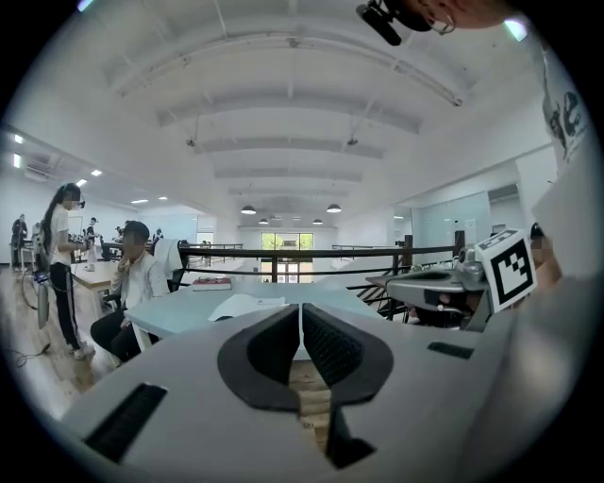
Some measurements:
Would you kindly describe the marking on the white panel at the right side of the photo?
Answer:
It has a black and white blocky square pattern, like a printed fiducial marker.
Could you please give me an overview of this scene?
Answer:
This is a wide fisheye view of a bright, white indoor space with a high curved ceiling, hanging lamps and tables. A gripper with dark jaws fills the foreground, with a dark railing beyond it. On the left, one person is standing and another is seated, with more people farther back.
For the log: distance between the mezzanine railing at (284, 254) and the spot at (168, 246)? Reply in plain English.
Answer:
Around 1.22 m.
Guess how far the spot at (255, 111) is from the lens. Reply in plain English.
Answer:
Somewhere near 2.40 m.
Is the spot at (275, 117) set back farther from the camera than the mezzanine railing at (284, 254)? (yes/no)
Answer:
Yes.
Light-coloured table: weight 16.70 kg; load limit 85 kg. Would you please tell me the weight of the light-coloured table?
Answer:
It weighs 16.70 kg.
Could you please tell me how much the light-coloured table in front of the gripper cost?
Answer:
I'm sorry, but the table's price can't be told from this photo.
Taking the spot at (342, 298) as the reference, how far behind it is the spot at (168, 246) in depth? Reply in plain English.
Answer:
It's 0.31 m farther away.
